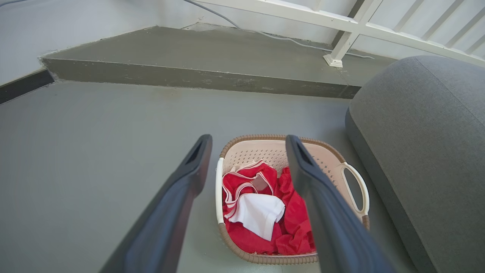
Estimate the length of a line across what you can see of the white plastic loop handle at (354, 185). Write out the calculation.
True span ≈ 10.6 cm
Edges: (345, 162), (367, 214)
Apparent span = √((367 - 345)² + (214 - 162)²) = 56 px
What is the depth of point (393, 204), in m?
0.444
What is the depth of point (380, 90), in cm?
47.7
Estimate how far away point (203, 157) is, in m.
0.091
